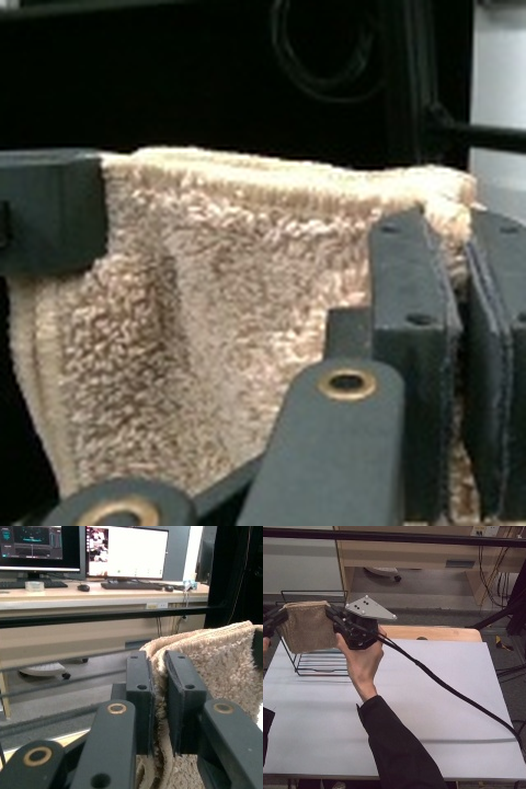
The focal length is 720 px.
Not the pixel distance, the real one: how far is pixel (455,120) from pixel (481,106) (cm)? 27.4 centimetres
Quick one: depth of pixel (120,360) (cm)? 16.4 centimetres
Pixel (472,225) and the towel at (211,307): which is further from the camera? the towel at (211,307)
What's the z-distance of pixel (349,330) from the camera (cm)? 9.6 centimetres
closer to camera: pixel (481,106) or pixel (455,120)? pixel (455,120)
